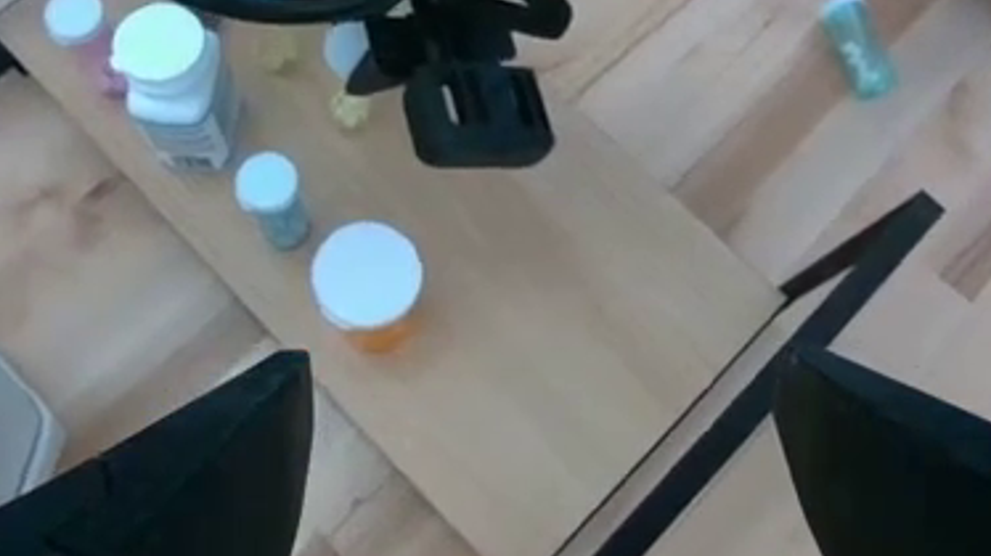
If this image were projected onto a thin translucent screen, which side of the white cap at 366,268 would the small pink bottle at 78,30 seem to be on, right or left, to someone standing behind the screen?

right

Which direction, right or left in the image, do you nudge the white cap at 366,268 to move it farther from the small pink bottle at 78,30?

right

